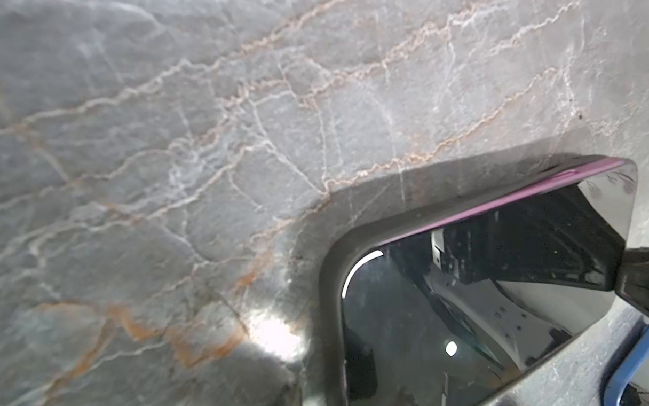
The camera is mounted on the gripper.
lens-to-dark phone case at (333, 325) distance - 0.093 m
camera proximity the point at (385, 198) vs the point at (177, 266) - the point at (177, 266)
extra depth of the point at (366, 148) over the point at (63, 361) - 0.025 m
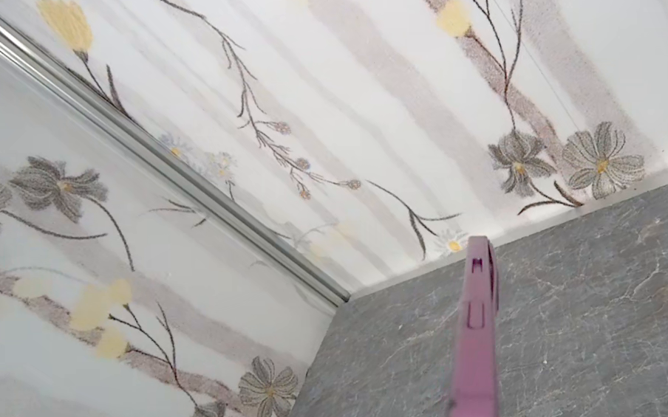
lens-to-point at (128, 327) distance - 0.850 m
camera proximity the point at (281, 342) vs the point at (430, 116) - the point at (430, 116)
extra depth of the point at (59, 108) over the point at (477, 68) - 0.306 m
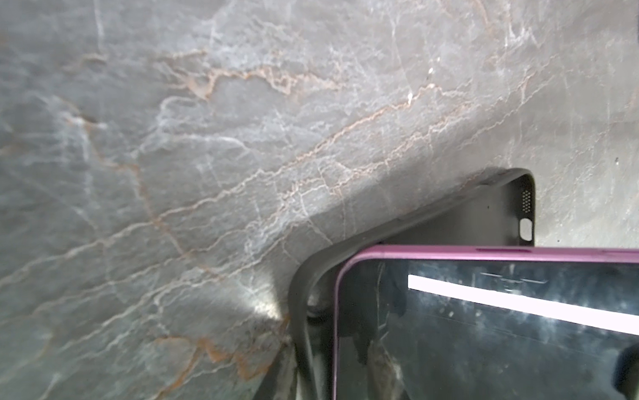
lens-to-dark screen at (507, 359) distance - 0.096 m
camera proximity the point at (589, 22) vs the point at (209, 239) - the point at (209, 239)
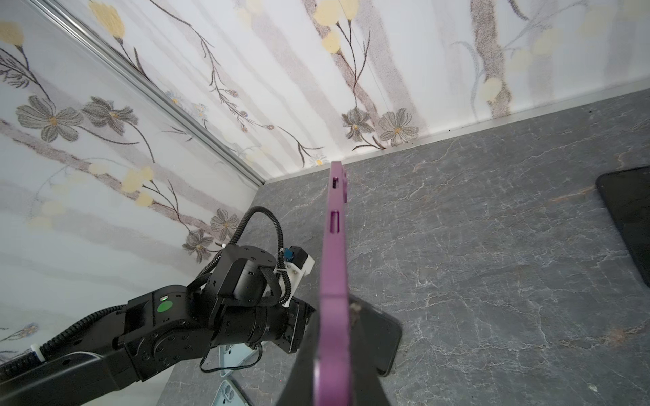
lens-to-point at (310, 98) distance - 0.600 m
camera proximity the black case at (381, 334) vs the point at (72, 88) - the black case at (381, 334)
